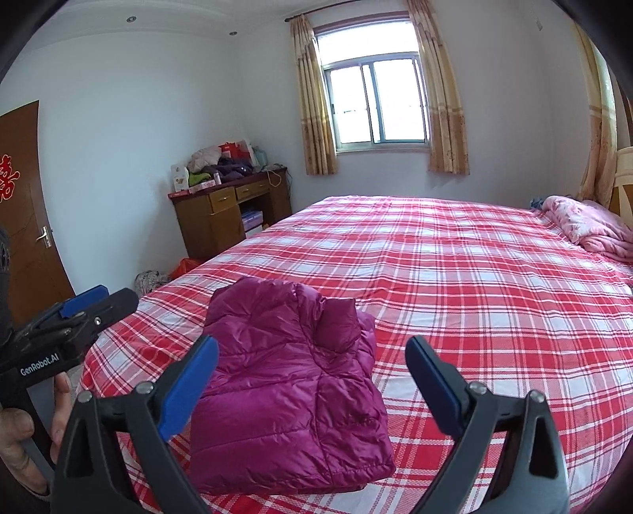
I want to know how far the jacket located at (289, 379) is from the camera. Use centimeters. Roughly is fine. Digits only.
22

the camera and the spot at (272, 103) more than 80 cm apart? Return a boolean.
true

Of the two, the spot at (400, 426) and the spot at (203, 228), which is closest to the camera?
spot at (400, 426)

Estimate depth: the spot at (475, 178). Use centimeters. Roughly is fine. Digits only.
157

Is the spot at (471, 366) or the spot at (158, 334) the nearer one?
spot at (471, 366)

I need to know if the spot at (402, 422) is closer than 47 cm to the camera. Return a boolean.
true

